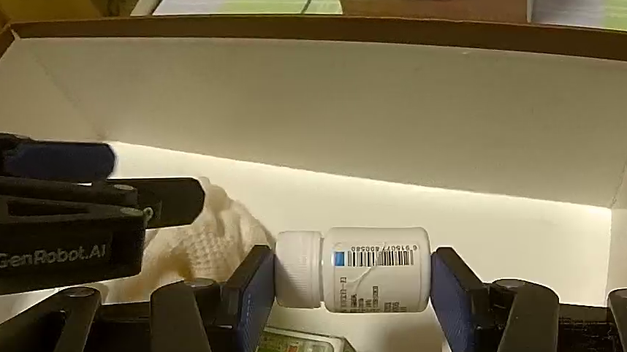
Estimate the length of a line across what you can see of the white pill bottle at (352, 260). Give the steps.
True size ≈ 2.1 cm
Opposite edges: (352, 227), (352, 312)
Apparent size = 312 - 227 = 85 px
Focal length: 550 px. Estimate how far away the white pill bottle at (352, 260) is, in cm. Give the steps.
Depth = focal length * true size / apparent size = 550 * 2.1 / 85 = 13.6 cm
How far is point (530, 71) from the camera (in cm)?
19.4
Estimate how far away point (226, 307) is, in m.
0.10
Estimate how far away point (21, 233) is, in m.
0.11
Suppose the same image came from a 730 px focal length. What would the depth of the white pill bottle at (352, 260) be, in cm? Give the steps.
Depth = focal length * true size / apparent size = 730 * 2.1 / 85 = 18.0 cm
